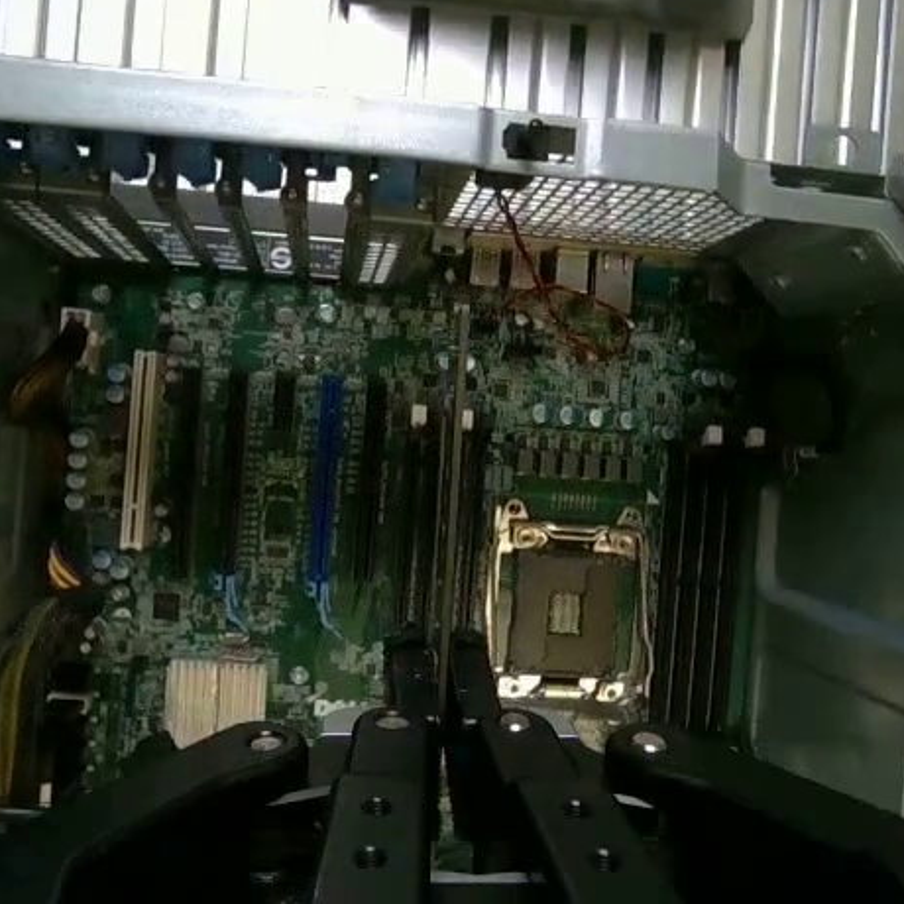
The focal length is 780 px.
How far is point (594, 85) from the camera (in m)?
0.379
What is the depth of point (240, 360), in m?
0.349
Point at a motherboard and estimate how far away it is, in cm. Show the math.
Position in the image: (282, 500)
Endpoints: (72, 531), (662, 490)
Apparent size = sqrt((662 - 72)^2 + (531 - 490)^2) = 591 px
Real size ≈ 27.1 cm
Distance from the camera = focal length * real size / apparent size = 780 * 27.1 / 591 = 35.8 cm
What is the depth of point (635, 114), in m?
0.380
